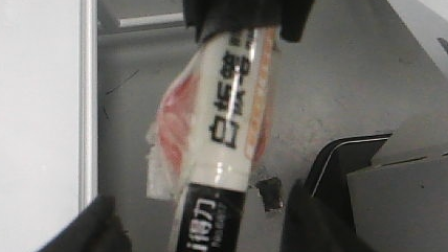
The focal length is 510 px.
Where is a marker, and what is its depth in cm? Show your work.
Position in the image: (230, 100)
Endpoints: (179, 201), (242, 212)
Span in the image = sqrt((242 - 179)^2 + (212 - 201)^2) = 64 px
Actual span ≈ 1.4 cm
Depth = focal length * actual span / span in the image = 510 * 1.4 / 64 = 11.2 cm
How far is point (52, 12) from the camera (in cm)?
43.5
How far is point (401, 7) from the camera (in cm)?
39.5
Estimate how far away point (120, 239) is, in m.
0.115
